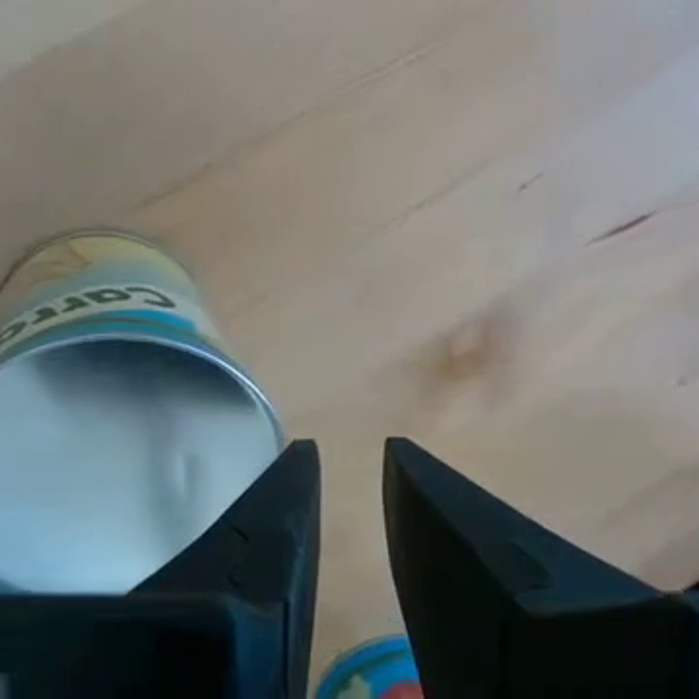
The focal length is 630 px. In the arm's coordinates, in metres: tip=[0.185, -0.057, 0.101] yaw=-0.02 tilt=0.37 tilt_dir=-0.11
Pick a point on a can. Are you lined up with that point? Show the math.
Can: at (105, 435)
Where the gripper would land: (194, 298)
Error right in the picture ~ -0.037 m
Error up in the picture ~ -0.001 m
Picture right, in the arm's axes = (cos(yaw), sin(yaw)) = (cos(-0.02), sin(-0.02)) = (1.000, -0.020)
Picture up, in the arm's axes = (-sin(yaw), cos(yaw)) = (0.020, 1.000)
Move = error right * picture right + error up * picture up = -0.037 * (1.000, -0.020) + (-0.001) * (0.020, 1.000) = (-0.037, 0.000) m
Target = tip + move = (0.185, -0.057) + (-0.037, 0.000) = (0.148, -0.057) m
Distance to move = sqrt((-0.037)**2 + 0.000**2) = 0.037 m
Lined up (within 0.02 m)? 0.037 >= 0.02, so no
